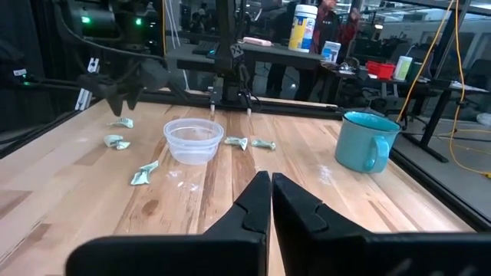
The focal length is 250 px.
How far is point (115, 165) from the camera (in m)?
0.409
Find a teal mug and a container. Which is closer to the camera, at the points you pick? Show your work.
Teal mug: at (369, 133), depth ≈ 45.1 cm
Container: at (193, 134), depth ≈ 50.6 cm
Comparison: 45.1 < 50.6
Closer: teal mug
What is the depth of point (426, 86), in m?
2.573
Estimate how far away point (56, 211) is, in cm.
30.4
